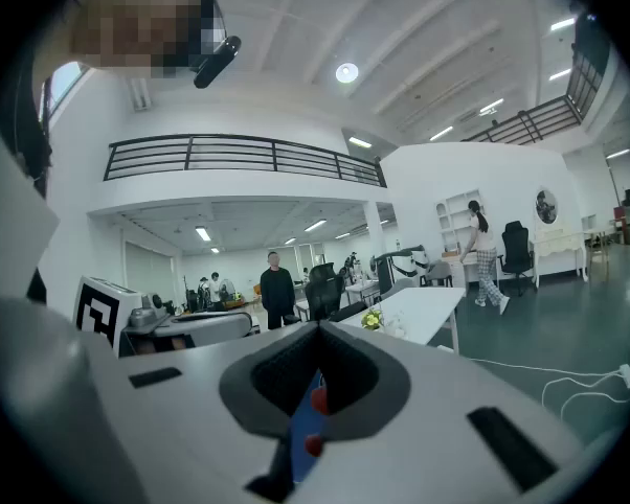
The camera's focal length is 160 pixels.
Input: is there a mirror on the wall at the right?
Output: yes, an oval one
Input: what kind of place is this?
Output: a big indoor workspace with high white ceilings and a balcony
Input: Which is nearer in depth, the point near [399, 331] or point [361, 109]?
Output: point near [399, 331]
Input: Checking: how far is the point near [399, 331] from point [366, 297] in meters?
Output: 2.92
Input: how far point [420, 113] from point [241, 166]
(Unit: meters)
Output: 6.51
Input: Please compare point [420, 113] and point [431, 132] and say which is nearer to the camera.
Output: point [420, 113]
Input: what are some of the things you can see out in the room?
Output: people, white tables, office chairs, shelves, yellow flowers and a white cable
